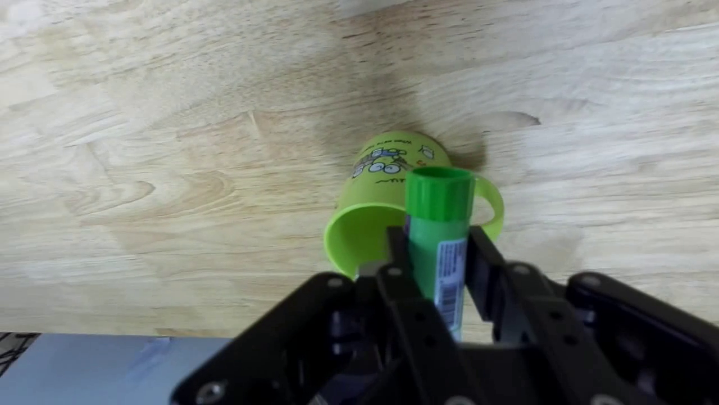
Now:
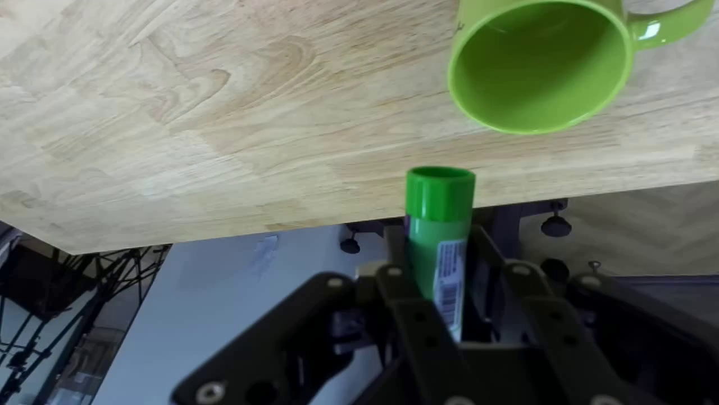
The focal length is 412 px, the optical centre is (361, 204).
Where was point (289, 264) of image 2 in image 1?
[176, 372]
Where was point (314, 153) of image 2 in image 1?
[219, 267]
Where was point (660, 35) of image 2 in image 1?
hidden
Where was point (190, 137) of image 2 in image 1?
[100, 232]
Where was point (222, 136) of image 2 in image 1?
[133, 237]
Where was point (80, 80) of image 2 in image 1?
[4, 162]
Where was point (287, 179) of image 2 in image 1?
[188, 286]
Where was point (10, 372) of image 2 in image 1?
out of view
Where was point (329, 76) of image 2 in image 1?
[243, 207]
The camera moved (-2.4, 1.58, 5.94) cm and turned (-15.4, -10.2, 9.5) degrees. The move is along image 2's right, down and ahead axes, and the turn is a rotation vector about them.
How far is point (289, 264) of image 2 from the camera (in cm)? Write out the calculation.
Same point in image 1: (176, 372)
Lens distortion: small
Corrected for the turn = (176, 372) rotated by (15.4, 10.2, -9.5) degrees = (286, 266)
Parallax in x = 286 - 289 = -3 px, too small to triangulate
Depth ≈ 171.1 cm
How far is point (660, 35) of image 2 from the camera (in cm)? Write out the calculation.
Same point in image 1: hidden, so can't triangulate
Depth ≈ 20.2 cm
